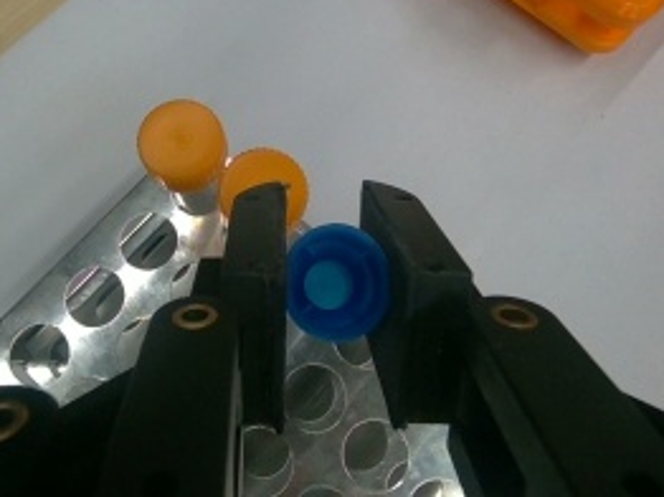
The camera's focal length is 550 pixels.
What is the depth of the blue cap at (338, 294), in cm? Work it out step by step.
True size ≈ 1.9 cm
Endpoints: (338, 224), (338, 341)
Size in pixels = 341 − 224 = 117 px
Distance = focal length × true size / size in pixels = 550 × 1.9 / 117 = 8.9 cm
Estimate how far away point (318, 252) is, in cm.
9.0
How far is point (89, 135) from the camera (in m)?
0.265
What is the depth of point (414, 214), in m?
0.095
